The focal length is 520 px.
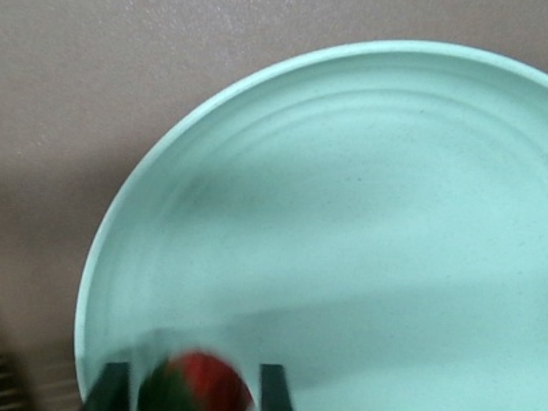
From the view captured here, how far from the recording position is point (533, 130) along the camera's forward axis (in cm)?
17.1

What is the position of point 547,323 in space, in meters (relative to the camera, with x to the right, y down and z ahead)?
(0.096, 0.042, 0.194)

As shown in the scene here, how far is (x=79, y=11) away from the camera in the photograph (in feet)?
0.536

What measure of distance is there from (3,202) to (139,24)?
3.06 inches

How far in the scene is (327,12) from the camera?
170mm

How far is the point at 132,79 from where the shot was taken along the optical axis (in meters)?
0.170

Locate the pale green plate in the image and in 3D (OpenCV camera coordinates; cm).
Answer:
[370, 258], at (3.3, 1.8, 18.6)

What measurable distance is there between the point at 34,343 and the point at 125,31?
11.8cm

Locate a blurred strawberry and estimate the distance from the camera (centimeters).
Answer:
[194, 398], 15.2 centimeters

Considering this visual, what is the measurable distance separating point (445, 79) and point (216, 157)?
74 millimetres

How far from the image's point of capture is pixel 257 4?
0.168 metres

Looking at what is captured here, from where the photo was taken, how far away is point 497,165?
0.592 feet

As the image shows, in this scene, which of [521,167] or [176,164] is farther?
[521,167]

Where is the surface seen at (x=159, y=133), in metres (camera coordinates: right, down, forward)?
(-0.039, -0.024, 0.174)

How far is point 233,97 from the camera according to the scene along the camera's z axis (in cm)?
14.9

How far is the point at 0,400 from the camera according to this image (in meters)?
0.191

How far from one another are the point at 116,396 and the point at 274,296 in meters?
0.066
